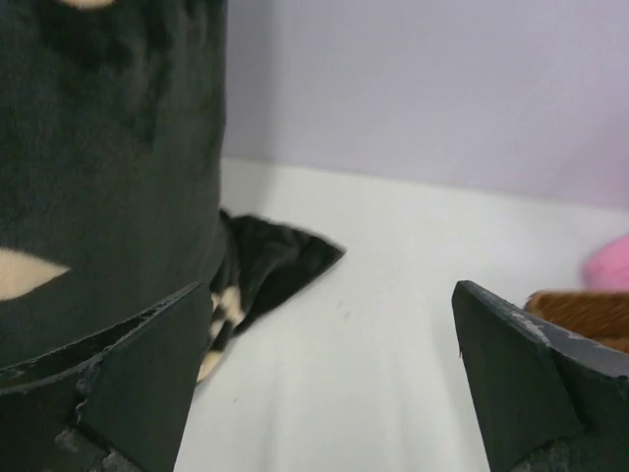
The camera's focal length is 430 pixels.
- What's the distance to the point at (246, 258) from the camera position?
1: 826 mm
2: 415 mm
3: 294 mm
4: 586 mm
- 2: 415 mm
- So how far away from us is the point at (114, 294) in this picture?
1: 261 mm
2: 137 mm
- 1: 261 mm
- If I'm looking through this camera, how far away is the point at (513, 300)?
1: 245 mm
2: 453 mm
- 2: 453 mm
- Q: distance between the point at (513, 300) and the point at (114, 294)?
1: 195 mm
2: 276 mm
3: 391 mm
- 3: 391 mm
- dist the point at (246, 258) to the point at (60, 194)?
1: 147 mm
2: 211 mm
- 2: 211 mm
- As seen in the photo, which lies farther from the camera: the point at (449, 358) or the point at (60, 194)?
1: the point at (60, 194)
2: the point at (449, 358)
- 2: the point at (449, 358)
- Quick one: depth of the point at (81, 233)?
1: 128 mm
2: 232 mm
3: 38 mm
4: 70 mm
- 2: 232 mm
